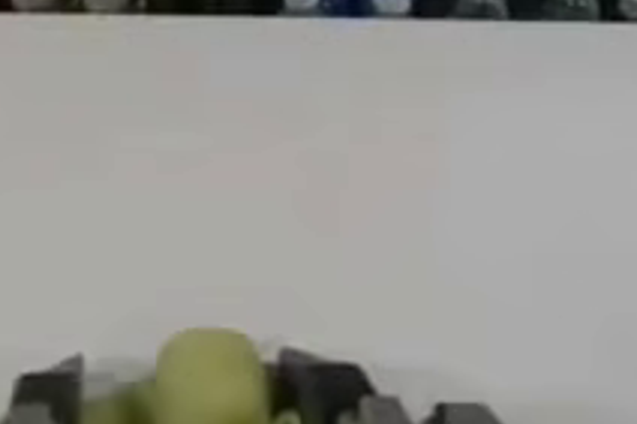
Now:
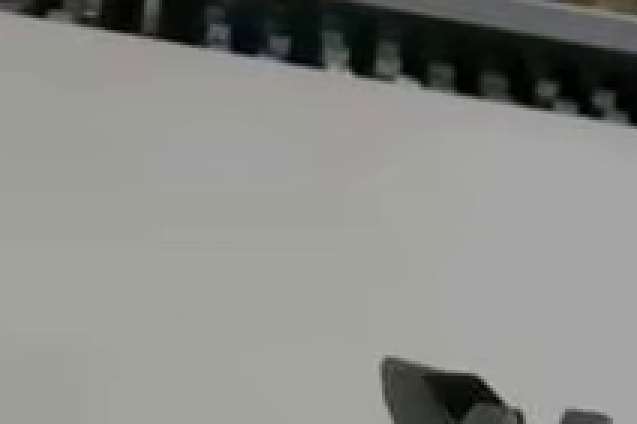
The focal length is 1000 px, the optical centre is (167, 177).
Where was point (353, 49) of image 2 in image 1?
out of view
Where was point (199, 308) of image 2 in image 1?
out of view
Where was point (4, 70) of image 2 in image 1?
[29, 145]
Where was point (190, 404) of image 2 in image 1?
out of view
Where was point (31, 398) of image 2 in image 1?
out of view
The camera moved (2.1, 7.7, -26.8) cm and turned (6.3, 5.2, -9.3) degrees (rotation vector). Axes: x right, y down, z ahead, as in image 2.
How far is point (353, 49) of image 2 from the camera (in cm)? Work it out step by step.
Same point in image 1: out of view, so can't triangulate
Depth by eye ≈ 130.7 cm
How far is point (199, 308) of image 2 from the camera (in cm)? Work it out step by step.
Same point in image 1: out of view, so can't triangulate
Depth by eye ≈ 41.6 cm
